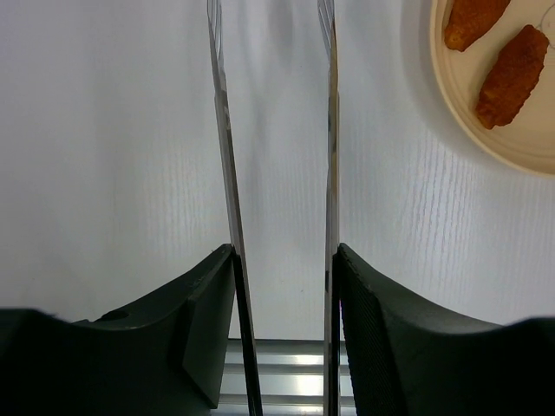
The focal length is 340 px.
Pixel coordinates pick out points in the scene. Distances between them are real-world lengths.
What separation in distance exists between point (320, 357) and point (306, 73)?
0.748 ft

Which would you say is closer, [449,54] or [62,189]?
[449,54]

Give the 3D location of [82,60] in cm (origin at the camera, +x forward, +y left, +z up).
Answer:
(26.0, 15.5, 11.5)

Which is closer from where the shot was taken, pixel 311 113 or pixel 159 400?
pixel 159 400

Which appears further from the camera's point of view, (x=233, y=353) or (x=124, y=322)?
(x=233, y=353)

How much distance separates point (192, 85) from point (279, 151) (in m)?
0.08

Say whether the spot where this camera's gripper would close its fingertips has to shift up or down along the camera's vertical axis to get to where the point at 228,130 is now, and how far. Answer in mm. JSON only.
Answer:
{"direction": "up", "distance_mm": 79}

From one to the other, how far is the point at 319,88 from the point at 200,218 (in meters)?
0.14

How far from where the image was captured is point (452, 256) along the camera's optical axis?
26.2cm

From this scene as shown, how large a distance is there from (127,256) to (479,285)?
0.29 m

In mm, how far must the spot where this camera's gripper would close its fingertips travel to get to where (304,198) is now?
119

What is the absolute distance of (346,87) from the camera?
9.76 inches

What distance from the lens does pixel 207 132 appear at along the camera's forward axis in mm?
261

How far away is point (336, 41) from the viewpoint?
243 millimetres

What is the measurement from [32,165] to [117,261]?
0.10 metres

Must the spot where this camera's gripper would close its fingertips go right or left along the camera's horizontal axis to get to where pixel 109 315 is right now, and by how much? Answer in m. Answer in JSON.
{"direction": "left", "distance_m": 0.039}

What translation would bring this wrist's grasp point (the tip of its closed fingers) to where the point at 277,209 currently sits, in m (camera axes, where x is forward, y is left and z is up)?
(0.117, 0.004, 0.019)

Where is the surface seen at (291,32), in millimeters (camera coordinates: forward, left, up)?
(245, -7, 128)

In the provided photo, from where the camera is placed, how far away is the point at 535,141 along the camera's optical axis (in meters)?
0.24

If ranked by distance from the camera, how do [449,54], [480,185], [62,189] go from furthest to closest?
[62,189] → [480,185] → [449,54]

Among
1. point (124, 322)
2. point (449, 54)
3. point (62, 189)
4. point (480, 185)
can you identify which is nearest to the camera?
point (124, 322)

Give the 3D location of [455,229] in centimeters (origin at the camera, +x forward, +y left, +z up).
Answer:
(25.8, -13.3, -1.6)

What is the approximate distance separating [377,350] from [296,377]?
0.771ft

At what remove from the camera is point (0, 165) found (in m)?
0.28

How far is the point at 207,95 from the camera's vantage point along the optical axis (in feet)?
0.84

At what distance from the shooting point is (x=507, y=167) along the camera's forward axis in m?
0.25

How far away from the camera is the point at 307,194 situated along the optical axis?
0.26 metres
